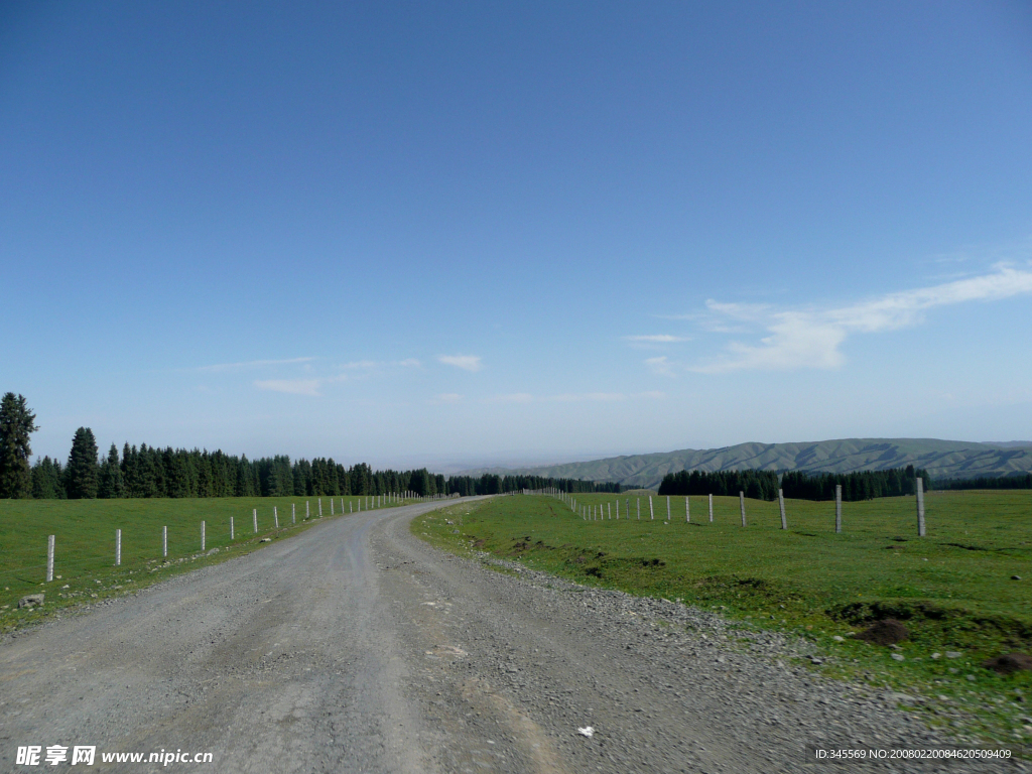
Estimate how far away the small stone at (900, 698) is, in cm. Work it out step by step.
Endpoints: (886, 694), (915, 703)
Physical size ~ 35.1 cm
Size in the image = sqrt((915 - 886)**2 + (703 - 694)**2) = 30 px
Focal length ~ 590 px
Distance from the camera = focal length * physical size / size in the image = 590 * 35.1 / 30 = 690.3 cm
